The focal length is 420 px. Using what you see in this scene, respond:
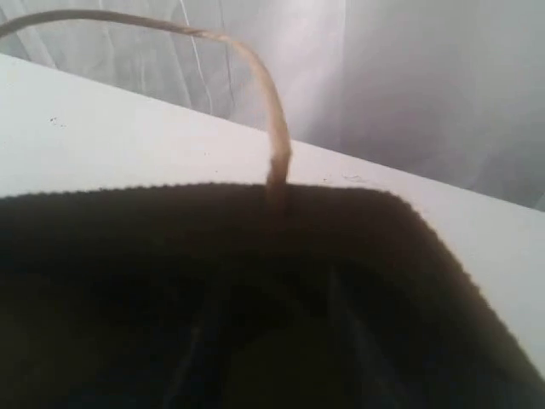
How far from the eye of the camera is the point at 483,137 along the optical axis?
44.7 cm

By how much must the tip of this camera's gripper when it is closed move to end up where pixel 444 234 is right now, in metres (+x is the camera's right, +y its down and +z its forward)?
(0.114, 0.007, 0.251)

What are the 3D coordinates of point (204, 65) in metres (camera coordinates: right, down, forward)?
(-0.140, -0.165, 0.567)

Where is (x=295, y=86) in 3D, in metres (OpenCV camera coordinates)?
(-0.015, -0.120, 0.506)

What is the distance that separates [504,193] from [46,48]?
0.72 metres

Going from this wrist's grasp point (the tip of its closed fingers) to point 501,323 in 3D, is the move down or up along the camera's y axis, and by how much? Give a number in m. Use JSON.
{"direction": "down", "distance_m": 0.067}

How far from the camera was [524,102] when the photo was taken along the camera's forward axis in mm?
406

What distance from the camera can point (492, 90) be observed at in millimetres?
408

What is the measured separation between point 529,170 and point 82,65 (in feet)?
2.16

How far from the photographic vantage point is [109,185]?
1.335ft

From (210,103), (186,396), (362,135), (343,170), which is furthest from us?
(210,103)

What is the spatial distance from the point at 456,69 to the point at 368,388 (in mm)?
381

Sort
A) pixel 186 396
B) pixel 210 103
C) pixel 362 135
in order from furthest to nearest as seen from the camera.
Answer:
pixel 210 103, pixel 362 135, pixel 186 396

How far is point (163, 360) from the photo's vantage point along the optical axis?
0.07 meters

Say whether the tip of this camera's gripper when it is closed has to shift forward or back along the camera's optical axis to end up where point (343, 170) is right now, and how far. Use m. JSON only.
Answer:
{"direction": "forward", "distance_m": 0.294}

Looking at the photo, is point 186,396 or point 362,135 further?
point 362,135

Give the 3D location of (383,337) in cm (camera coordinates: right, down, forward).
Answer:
(1.4, 2.9, 8.2)

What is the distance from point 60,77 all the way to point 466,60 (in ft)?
1.50

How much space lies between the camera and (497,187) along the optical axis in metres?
0.48

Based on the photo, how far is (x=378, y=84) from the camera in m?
0.44

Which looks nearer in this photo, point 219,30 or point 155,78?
point 219,30

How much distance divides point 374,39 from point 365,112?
3.51 inches

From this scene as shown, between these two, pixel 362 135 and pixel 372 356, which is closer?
pixel 372 356

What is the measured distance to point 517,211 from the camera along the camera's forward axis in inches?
15.18

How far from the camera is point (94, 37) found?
0.61m

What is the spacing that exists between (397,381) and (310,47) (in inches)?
16.95

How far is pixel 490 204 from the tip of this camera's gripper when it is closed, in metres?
0.31
